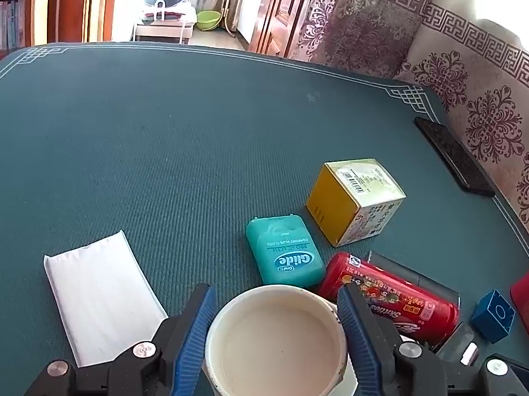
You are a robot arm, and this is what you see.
Question: How wide is the yellow carton where the fingers would close on it? (in m) Leave out the unit.
Answer: 0.067

Question: Tell me the distance from the viewpoint to the teal floss box. (in m) Leave out the unit.
Answer: 0.185

